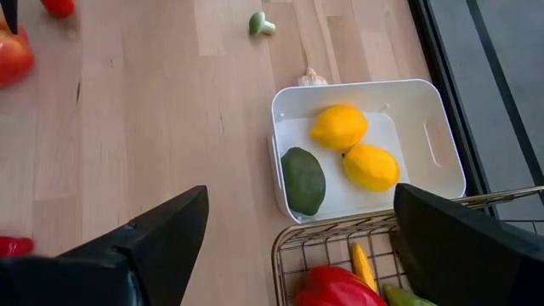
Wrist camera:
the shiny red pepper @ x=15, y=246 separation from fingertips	0.306m
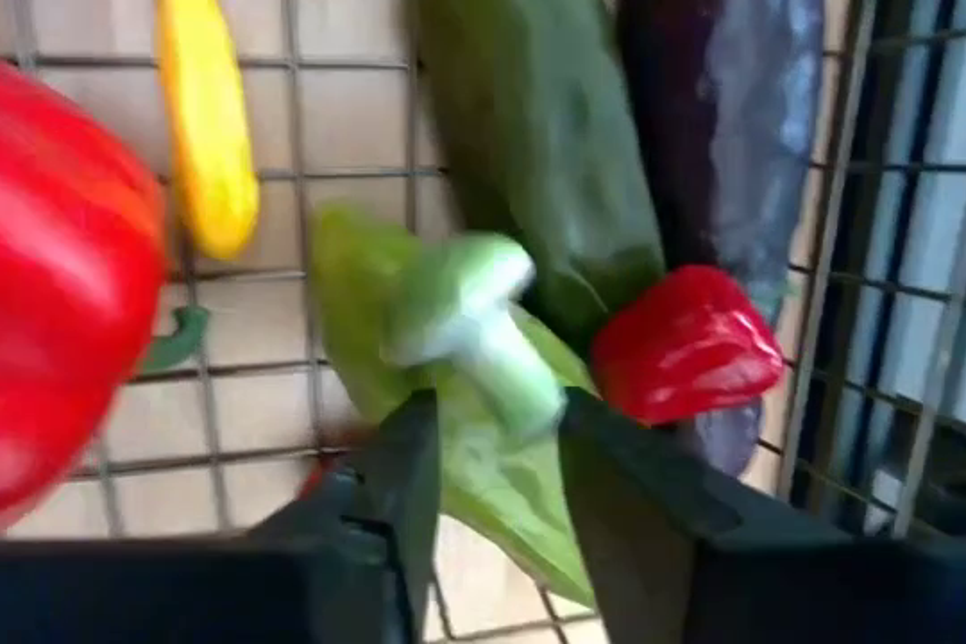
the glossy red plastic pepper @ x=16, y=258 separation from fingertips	0.079m
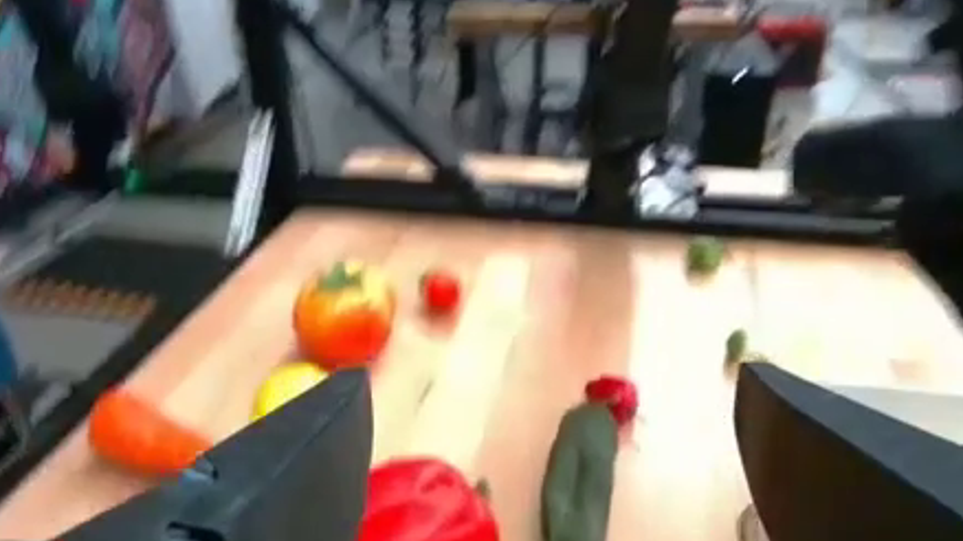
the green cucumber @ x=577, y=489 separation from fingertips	0.305m
